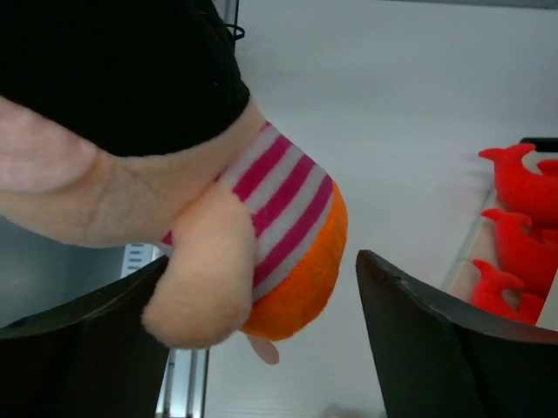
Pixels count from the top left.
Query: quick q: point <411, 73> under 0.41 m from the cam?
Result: nope
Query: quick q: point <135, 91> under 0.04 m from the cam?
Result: nope
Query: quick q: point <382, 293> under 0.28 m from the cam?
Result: yep
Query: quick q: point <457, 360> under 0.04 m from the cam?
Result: nope
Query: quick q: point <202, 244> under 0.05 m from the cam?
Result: nope
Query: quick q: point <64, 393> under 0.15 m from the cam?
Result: yep
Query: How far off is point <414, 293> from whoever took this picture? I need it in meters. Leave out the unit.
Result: 0.097
